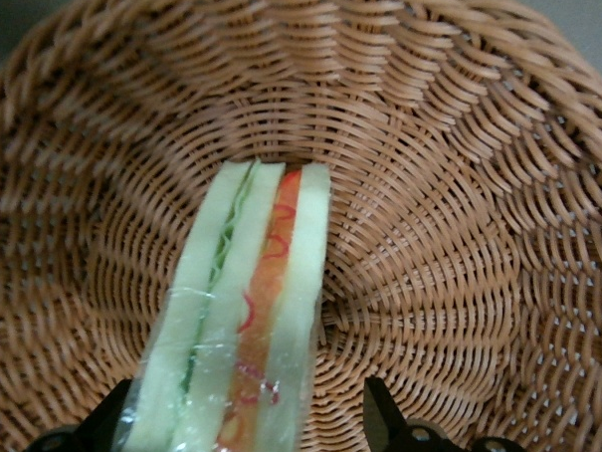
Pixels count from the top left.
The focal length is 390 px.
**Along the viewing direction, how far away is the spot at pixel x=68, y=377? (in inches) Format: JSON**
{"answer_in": 7.7}

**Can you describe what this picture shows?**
A sandwich in clear plastic wrapping lies in a round brown wicker basket, with dark gripper tips visible at the bottom edge.

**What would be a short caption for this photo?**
Wrapped sandwich in a basket

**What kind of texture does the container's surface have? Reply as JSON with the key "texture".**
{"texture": "woven"}

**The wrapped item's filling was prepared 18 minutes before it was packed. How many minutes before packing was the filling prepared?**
The filling was prepared 18 minutes before packing.

